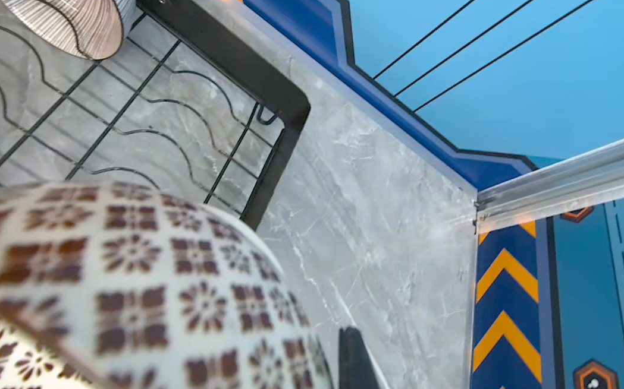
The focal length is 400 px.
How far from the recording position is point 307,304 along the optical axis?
0.390m

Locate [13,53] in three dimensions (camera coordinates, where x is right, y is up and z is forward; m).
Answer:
(-0.228, 0.103, 0.302)

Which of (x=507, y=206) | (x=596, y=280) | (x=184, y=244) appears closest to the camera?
(x=184, y=244)

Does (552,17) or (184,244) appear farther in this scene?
(552,17)

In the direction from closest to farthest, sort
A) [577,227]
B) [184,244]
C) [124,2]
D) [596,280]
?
1. [184,244]
2. [124,2]
3. [596,280]
4. [577,227]

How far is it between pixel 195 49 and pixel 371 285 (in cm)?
28.1

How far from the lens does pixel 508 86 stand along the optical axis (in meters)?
0.444

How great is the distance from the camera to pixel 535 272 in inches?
20.66

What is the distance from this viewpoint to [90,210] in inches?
2.55

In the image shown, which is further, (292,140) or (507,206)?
(507,206)

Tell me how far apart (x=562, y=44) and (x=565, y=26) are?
2.2cm

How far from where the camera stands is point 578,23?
0.360 metres

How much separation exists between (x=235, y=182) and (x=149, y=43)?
0.141m

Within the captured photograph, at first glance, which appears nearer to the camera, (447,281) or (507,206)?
(447,281)

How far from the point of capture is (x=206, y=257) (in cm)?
7.0

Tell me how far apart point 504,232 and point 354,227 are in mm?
281

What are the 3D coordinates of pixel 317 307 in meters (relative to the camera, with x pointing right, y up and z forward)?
(0.006, -0.094, 0.395)

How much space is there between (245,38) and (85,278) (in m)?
0.412

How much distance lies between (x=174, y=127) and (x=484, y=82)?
345 millimetres

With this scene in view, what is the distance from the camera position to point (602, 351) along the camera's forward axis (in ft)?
1.399

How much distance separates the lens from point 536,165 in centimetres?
53.5

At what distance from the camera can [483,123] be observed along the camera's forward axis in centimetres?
50.5

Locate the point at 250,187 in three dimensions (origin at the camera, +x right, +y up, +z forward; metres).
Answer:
(-0.055, 0.009, 0.374)
